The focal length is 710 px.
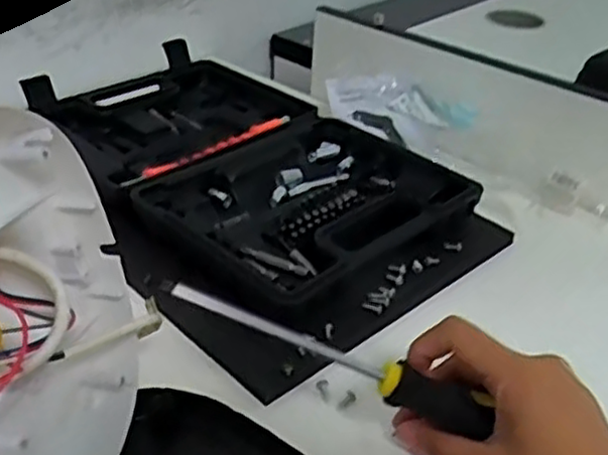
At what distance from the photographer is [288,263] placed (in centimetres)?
44.6

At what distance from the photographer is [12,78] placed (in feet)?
1.99

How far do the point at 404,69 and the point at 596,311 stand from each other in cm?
27.3

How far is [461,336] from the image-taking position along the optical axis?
1.109ft

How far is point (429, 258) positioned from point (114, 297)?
23.0 centimetres

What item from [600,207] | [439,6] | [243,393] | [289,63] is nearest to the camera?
[243,393]

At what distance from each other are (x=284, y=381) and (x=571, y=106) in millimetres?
323

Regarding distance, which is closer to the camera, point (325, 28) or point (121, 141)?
point (121, 141)

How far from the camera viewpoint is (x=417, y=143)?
65.2 centimetres

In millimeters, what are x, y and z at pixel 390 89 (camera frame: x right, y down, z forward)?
(76, -121, 622)

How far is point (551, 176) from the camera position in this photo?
1.849ft

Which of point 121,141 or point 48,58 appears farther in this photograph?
point 48,58

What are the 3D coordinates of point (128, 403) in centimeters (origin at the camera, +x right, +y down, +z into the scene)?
(-8.8, 8.9, 35.8)

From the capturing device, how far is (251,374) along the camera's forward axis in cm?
40.2

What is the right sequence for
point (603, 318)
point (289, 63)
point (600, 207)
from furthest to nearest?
1. point (289, 63)
2. point (603, 318)
3. point (600, 207)

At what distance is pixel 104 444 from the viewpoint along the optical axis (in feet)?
1.14

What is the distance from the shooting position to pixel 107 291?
13.69 inches

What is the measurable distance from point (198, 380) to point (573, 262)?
363 mm

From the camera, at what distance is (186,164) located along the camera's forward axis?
547mm

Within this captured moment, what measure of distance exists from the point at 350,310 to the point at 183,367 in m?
0.11

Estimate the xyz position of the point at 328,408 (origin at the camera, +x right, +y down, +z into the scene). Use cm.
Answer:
(1.4, 10.1, 39.8)

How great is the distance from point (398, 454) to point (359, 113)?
358mm

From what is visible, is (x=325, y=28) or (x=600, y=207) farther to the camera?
(x=325, y=28)
